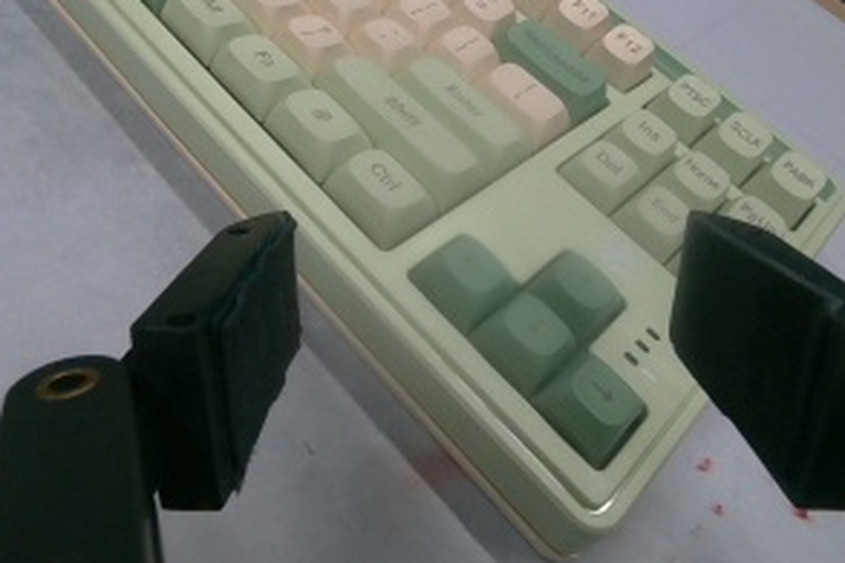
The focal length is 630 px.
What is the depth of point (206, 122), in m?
0.153
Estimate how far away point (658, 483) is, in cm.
15.2
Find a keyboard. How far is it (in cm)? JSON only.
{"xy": [402, 85], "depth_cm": 17.3}
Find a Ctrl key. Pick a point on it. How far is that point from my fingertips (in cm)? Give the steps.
Where the fingertips would meet: at (486, 284), depth: about 11.2 cm
Ctrl key: at (376, 191), depth: about 14.3 cm
Ahead = object depth - fingertip depth = 14.3 - 11.2 = 3.1 cm
Right of the fingertips: about -2.3 cm
Down from the fingertips: about -1.9 cm
Straight-line distance = sqrt(ahead^2 + right^2 + down^2) = sqrt(3.1^2 + (-2.3)^2 + (-1.9)^2) = 4.3 cm
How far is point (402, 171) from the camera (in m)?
0.149
